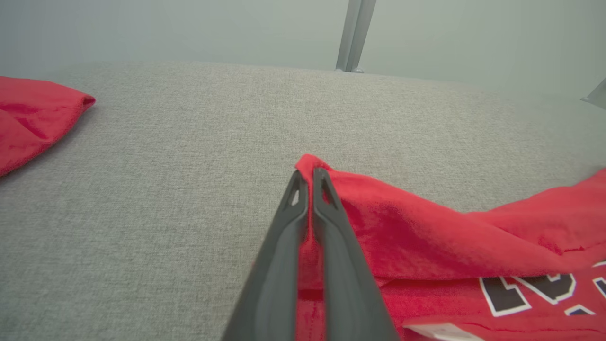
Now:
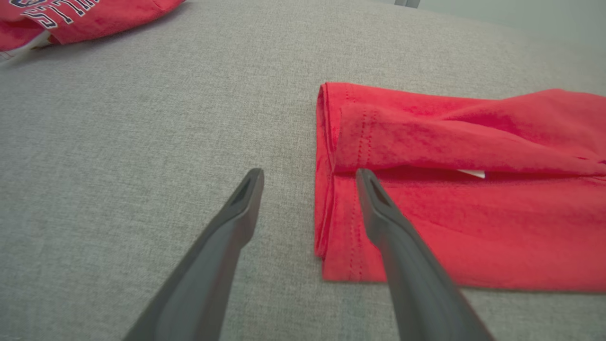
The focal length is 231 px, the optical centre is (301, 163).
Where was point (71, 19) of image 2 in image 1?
out of view
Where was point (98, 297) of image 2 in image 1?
out of view
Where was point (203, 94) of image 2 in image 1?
[95, 301]
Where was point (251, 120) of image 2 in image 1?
out of view
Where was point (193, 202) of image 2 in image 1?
out of view
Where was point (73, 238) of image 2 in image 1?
out of view
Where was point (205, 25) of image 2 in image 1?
[109, 153]
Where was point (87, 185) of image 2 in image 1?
out of view
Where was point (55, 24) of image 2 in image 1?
out of view
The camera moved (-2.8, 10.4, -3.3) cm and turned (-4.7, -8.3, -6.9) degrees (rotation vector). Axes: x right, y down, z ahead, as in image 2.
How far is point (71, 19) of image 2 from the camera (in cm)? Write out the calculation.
In image 1: out of view, so can't triangulate
Estimated depth ≈ 18.1 cm
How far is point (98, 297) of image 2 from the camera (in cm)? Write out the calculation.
In image 1: out of view, so can't triangulate
Estimated depth ≈ 10.7 cm
